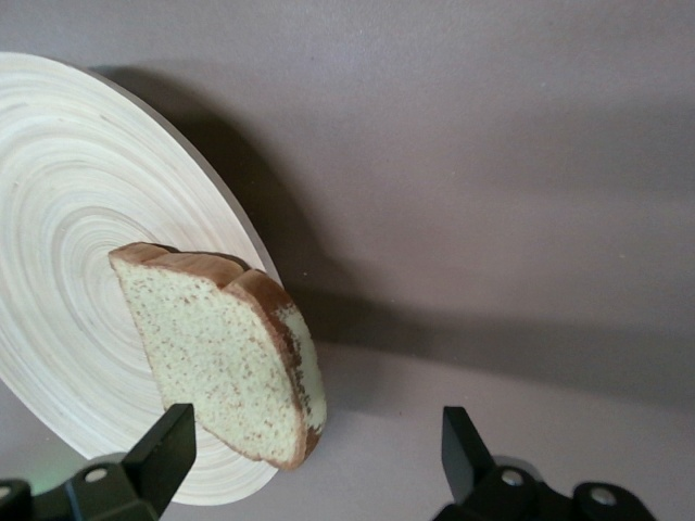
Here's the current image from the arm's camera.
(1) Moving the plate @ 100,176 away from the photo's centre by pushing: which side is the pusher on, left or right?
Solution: right
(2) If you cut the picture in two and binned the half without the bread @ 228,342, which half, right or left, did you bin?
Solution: right
